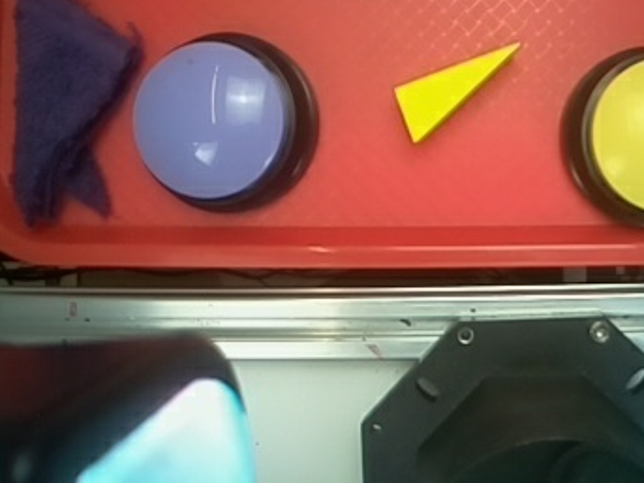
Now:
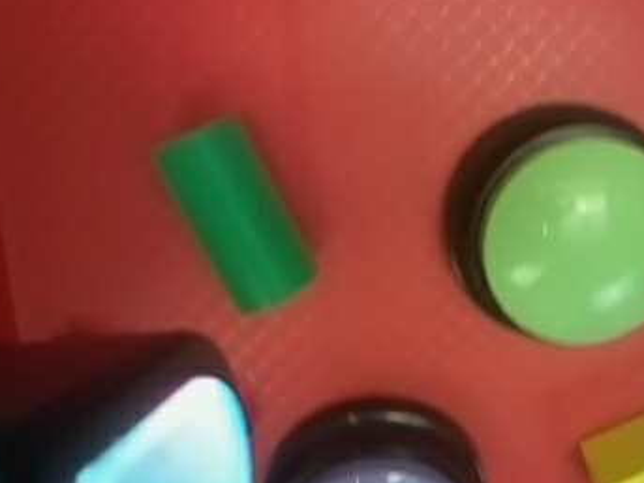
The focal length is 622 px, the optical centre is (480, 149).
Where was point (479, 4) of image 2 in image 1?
out of view
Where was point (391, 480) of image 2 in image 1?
[220, 51]
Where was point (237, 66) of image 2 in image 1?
out of view
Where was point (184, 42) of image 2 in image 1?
out of view
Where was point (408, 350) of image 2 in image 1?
[262, 0]
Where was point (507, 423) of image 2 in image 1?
[341, 71]
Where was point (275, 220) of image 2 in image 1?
out of view
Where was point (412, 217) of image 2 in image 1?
out of view
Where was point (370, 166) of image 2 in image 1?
out of view
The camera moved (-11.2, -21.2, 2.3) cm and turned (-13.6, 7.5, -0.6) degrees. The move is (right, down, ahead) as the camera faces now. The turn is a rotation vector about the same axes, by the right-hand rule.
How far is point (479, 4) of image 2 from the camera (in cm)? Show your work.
In image 1: out of view, so can't triangulate
Depth by eye ≈ 21.3 cm
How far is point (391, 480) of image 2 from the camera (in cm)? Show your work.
In image 1: (220, 51)
Lens distortion: too large to triangulate
Depth by eye ≈ 20.4 cm
